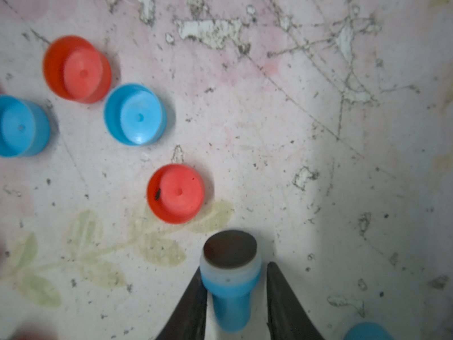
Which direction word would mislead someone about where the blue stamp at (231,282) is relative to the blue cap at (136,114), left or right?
left
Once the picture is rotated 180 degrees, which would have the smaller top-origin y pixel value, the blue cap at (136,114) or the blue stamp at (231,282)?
the blue stamp
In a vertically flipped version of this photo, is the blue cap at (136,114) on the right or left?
left
